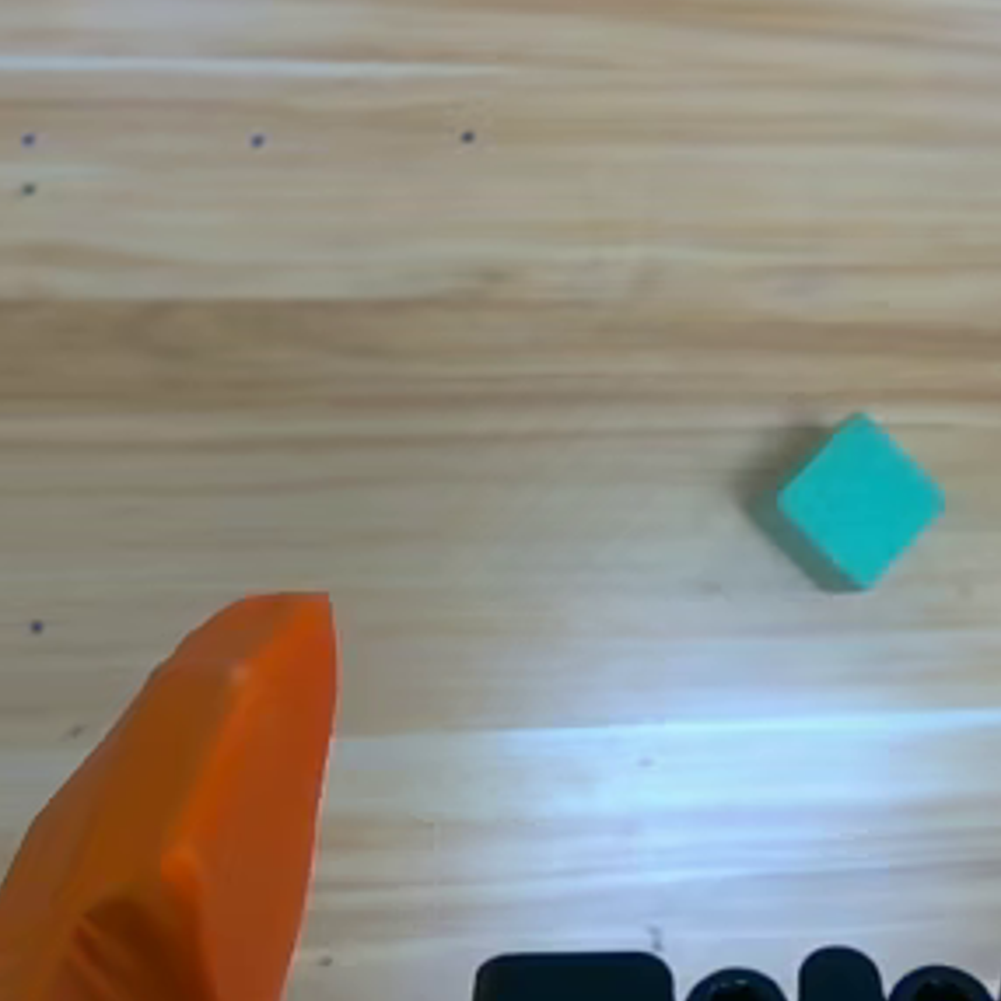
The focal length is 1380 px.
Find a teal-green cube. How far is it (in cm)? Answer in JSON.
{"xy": [855, 509], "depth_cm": 42.1}
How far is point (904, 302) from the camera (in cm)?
46.9
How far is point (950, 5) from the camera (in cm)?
47.8
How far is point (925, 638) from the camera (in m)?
0.464
